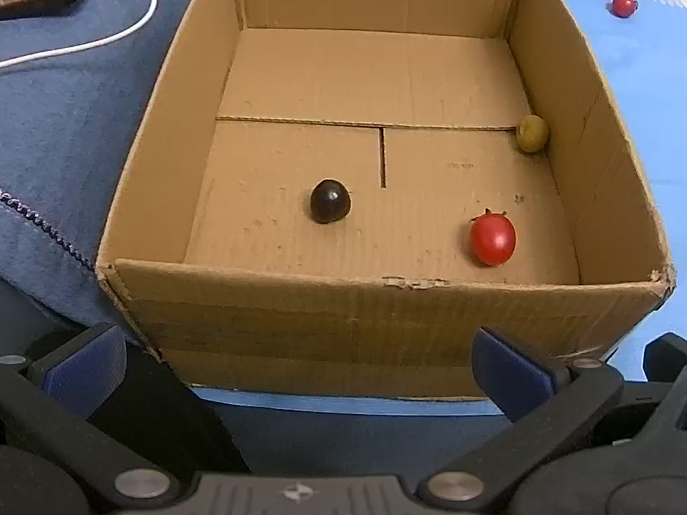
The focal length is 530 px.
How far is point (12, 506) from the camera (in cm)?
4.8
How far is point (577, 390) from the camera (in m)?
0.081
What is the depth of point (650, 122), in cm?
44.6
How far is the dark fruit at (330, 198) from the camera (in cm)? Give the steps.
True size ≈ 2.9 cm
Opposite edges: (330, 179), (330, 223)
Size in the image = 223 - 179 = 44 px
Depth = focal length × true size / size in the image = 530 × 2.9 / 44 = 34.9 cm
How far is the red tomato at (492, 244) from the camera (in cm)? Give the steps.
True size ≈ 3.6 cm
Opposite edges: (492, 211), (492, 267)
Size in the image = 267 - 211 = 56 px
Depth = focal length × true size / size in the image = 530 × 3.6 / 56 = 34.1 cm
